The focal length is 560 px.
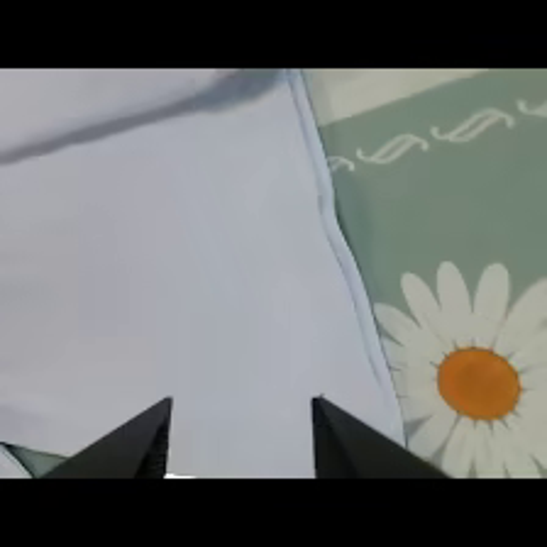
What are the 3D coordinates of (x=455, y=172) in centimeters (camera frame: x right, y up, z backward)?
(9.6, 5.9, -24.8)

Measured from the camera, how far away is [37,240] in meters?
0.409

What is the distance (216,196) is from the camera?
318 mm

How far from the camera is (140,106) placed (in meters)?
0.320

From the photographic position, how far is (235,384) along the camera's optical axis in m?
0.358

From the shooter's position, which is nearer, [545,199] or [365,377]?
[545,199]

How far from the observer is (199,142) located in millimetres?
310

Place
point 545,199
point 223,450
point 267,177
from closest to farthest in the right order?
point 545,199, point 267,177, point 223,450

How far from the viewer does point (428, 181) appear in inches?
10.05

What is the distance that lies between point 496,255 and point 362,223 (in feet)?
0.207

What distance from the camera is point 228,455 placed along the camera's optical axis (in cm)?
38.2

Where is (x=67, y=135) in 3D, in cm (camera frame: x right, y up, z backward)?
(-10.8, 10.8, -35.6)

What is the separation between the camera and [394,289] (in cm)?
28.2

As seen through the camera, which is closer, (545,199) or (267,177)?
(545,199)

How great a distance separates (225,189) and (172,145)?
41 mm

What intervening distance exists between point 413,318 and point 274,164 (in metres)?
0.106

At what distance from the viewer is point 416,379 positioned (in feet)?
0.956

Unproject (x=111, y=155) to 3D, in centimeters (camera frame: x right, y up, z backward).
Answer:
(-7.8, 9.2, -34.5)

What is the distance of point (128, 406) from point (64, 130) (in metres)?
0.199

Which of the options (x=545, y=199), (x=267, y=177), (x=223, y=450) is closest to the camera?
(x=545, y=199)

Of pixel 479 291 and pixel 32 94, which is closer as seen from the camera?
pixel 479 291

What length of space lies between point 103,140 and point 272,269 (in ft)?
0.435

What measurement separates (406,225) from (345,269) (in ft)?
0.131
